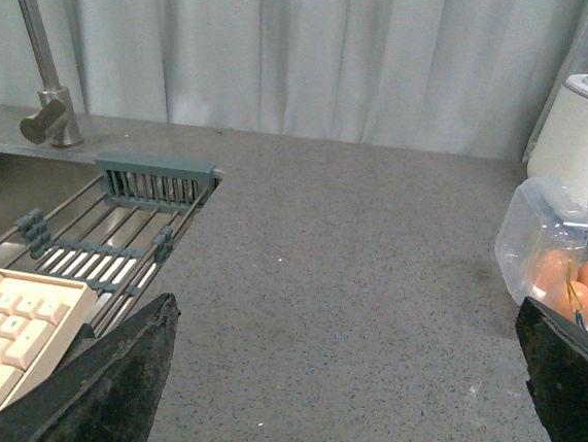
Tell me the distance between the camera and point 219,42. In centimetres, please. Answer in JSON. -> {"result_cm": 70.3}
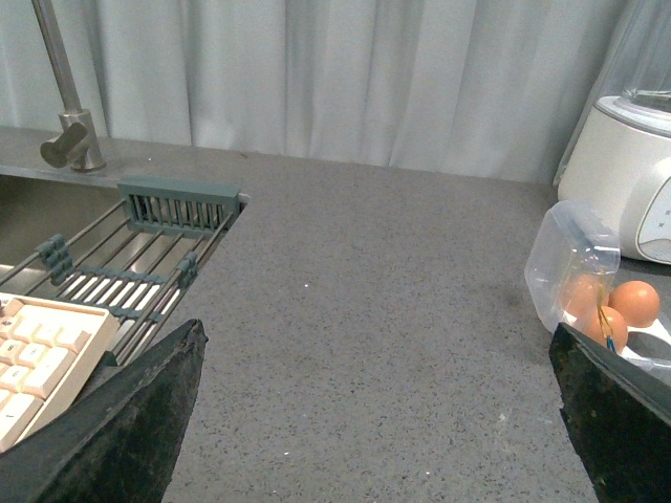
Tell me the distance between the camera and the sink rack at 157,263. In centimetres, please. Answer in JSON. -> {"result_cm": 58.1}
